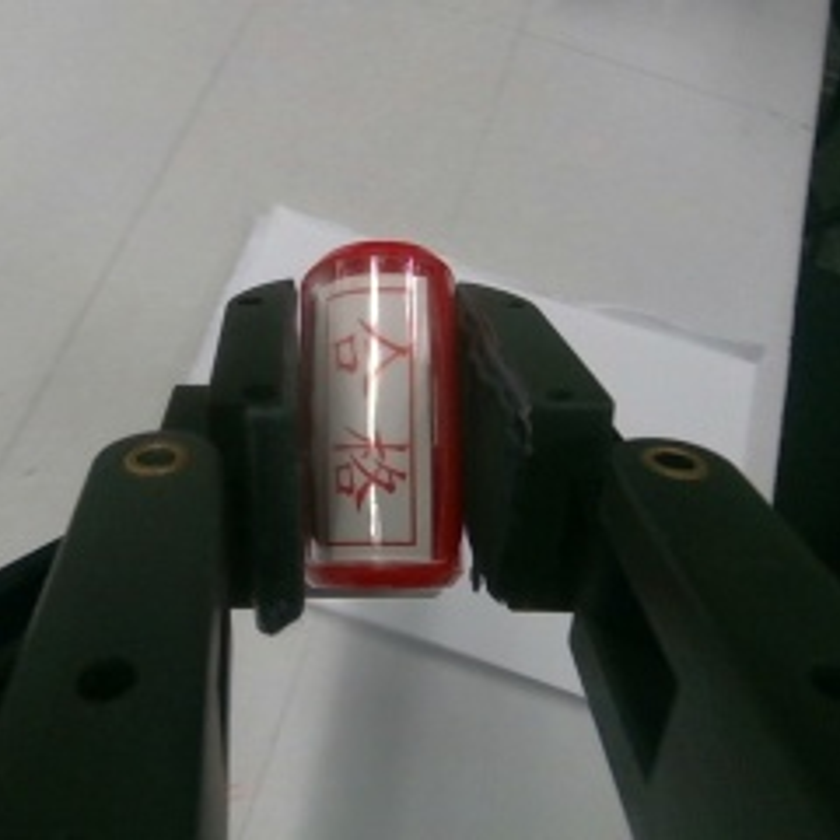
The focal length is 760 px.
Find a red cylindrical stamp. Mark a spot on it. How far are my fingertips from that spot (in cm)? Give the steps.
Where the fingertips would meet: pixel (355, 387), depth ≈ 10.8 cm
Red cylindrical stamp: pixel (379, 285), depth ≈ 10.4 cm
Forward = object depth − fingertip depth = 10.4 − 10.8 = -0.4 cm
Right of the fingertips ≈ 0.3 cm
Down from the fingertips ≈ -1.4 cm
Distance = √(forward² + right² + down²) = √((-0.4)² + 0.3² + (-1.4)²) = 1.5 cm
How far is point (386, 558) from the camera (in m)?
0.099
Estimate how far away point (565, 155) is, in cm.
25.1
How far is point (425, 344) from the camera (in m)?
0.104
